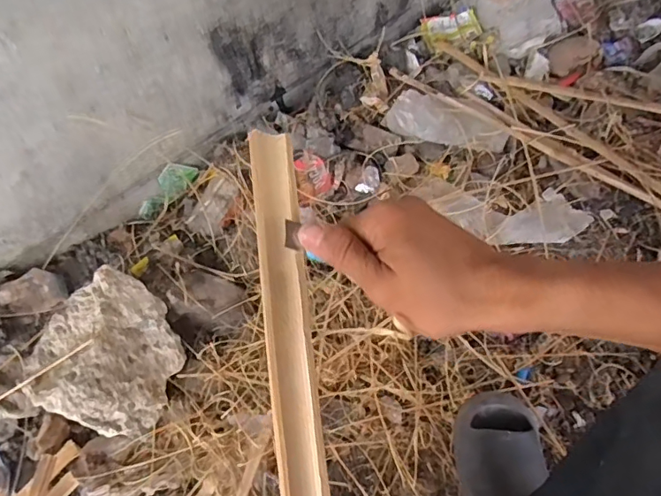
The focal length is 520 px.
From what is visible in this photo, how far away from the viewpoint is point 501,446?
65.5 centimetres

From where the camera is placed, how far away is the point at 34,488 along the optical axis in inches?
26.34

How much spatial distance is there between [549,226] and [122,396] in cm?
72.4

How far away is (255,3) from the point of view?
0.837m

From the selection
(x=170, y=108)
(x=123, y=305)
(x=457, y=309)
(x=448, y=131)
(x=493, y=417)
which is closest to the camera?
(x=457, y=309)

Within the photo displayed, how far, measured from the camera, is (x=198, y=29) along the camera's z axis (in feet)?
2.622

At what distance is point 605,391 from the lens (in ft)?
2.405

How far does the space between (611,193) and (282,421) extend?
81.6 cm

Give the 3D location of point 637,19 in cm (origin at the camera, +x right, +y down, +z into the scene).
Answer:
(60.6, -44.4, 107.6)

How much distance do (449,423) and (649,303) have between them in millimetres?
500

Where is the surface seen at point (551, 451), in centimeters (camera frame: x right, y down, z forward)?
(31.3, 28.8, 69.9)

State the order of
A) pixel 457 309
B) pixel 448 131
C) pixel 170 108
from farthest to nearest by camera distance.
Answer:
pixel 448 131, pixel 170 108, pixel 457 309

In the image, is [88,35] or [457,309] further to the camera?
[88,35]

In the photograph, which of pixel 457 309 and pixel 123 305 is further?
pixel 123 305

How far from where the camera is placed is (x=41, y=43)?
2.193 feet

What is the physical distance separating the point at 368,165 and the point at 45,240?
56.9cm

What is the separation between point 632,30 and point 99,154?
1.027m

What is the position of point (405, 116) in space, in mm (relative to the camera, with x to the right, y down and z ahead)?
(137, -235, 973)

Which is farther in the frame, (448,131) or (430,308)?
(448,131)

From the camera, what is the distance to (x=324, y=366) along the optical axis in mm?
761

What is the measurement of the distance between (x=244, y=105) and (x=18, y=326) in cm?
52.8

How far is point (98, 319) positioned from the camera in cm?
74.2

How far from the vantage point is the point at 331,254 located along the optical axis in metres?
0.319
